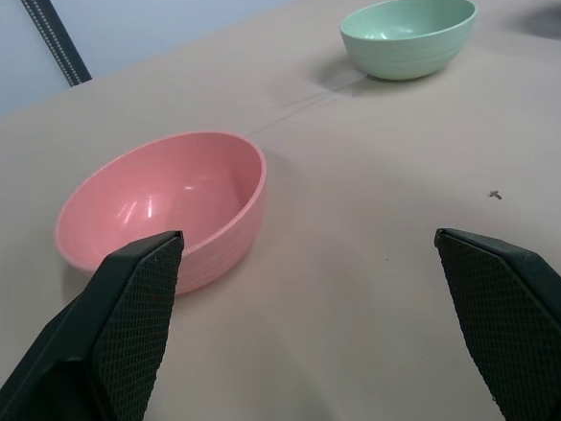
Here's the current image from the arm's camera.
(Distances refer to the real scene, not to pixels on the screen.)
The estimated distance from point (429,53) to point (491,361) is 35 cm.
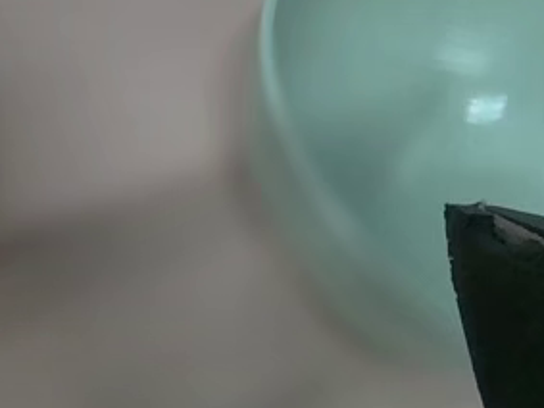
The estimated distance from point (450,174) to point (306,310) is 7 cm.
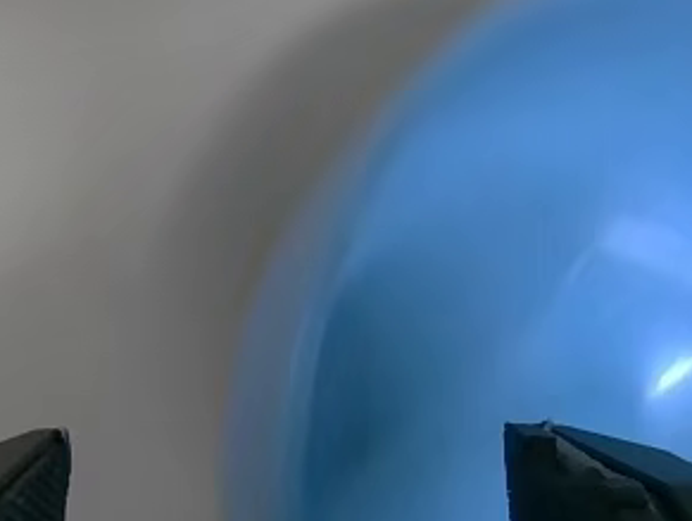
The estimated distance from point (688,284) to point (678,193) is 2 cm.
